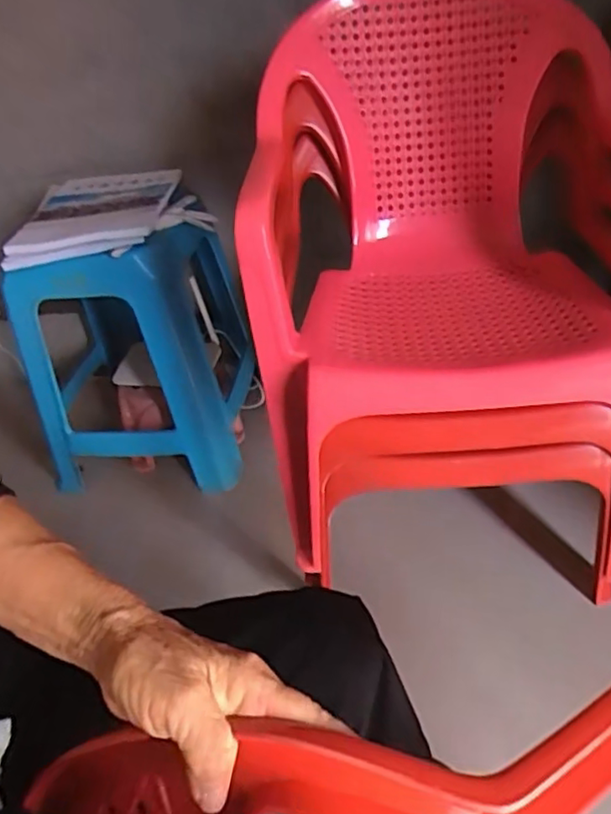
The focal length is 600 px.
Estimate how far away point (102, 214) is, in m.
0.981
